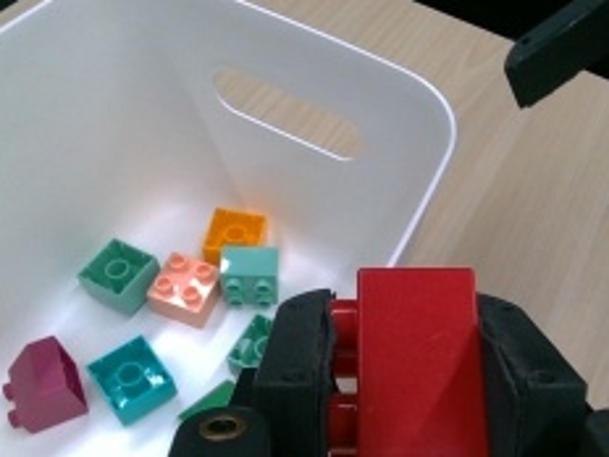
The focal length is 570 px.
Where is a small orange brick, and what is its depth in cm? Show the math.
Position in the image: (185, 292)
Edge pixels: (173, 316), (201, 260)
Apparent size = sqrt((201 - 173)^2 + (316 - 260)^2) = 63 px
Actual size ≈ 3.5 cm
Depth = focal length * actual size / apparent size = 570 * 3.5 / 63 = 31.7 cm
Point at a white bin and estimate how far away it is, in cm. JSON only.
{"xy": [64, 143], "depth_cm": 27.4}
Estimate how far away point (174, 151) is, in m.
0.328
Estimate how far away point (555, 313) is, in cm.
35.9
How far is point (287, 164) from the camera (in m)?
0.307
